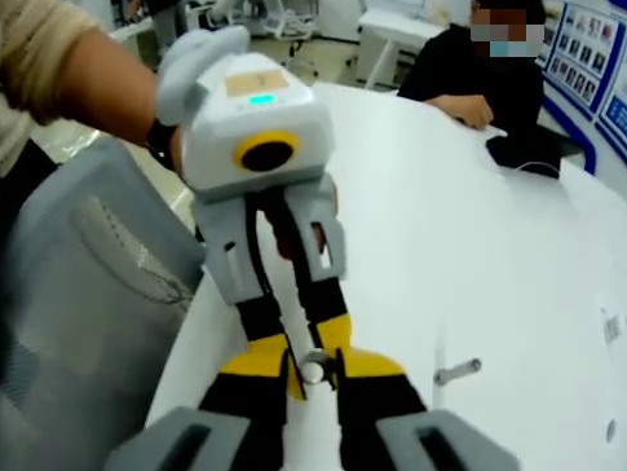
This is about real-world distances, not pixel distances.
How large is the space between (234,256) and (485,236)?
32.5 cm

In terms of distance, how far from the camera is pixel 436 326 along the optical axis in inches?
9.46

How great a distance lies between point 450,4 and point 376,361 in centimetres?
438.9

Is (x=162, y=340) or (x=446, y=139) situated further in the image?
(x=446, y=139)

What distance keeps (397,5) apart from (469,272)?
4299 mm

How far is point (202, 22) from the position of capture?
8.218 feet

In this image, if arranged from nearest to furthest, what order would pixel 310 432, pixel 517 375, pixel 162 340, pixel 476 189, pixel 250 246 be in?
pixel 250 246
pixel 310 432
pixel 517 375
pixel 162 340
pixel 476 189

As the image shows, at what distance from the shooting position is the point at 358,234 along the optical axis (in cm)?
30.3

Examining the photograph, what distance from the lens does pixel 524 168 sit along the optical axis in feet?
1.407

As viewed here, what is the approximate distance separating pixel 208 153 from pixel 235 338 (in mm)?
178

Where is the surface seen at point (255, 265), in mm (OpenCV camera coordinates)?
(-32, 17, 146)

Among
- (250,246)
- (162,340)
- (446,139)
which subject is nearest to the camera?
(250,246)

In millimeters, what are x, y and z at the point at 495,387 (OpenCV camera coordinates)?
(182, 156, 196)

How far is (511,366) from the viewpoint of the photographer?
0.208 metres

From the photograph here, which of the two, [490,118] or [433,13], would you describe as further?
[433,13]

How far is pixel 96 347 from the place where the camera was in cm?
17.5

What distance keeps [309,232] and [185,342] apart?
16.4cm

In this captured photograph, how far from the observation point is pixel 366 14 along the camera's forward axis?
1.775 m

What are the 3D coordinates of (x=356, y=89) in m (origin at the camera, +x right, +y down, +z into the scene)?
(0.098, -0.331, 0.552)

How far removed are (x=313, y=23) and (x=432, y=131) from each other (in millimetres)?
2317

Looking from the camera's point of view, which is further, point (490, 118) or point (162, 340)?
point (490, 118)

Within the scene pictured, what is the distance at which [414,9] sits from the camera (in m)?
2.722

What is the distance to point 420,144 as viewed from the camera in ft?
1.420
